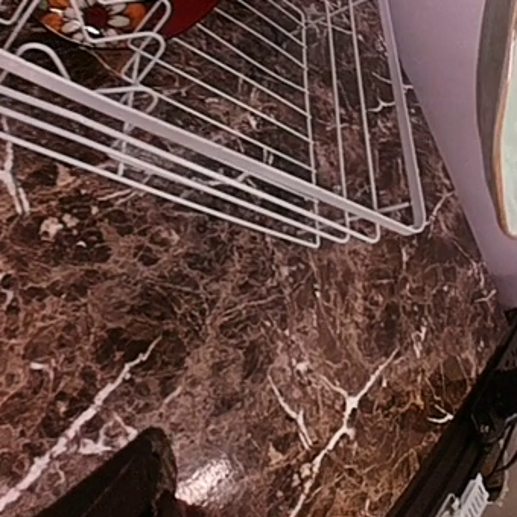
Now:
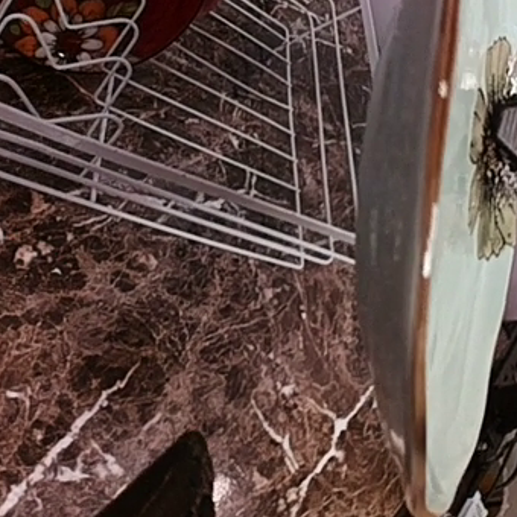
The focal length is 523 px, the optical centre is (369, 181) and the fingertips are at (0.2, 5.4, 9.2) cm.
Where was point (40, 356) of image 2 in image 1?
[64, 328]
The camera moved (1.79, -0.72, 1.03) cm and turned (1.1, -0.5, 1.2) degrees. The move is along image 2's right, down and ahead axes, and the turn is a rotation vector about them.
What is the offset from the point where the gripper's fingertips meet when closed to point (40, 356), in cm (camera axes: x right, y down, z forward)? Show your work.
Same point in image 1: (64, 328)
Lens distortion: too large to triangulate
Depth ~ 24.6 cm
Right of the camera ~ -18.8 cm
Down from the camera ~ 10.0 cm
Offset = (right, down, depth) - fingertips = (-18.8, 10.0, 24.6) - (0.2, 5.4, 9.2) = (-19.0, 4.6, 15.4) cm
Between the fingers? no
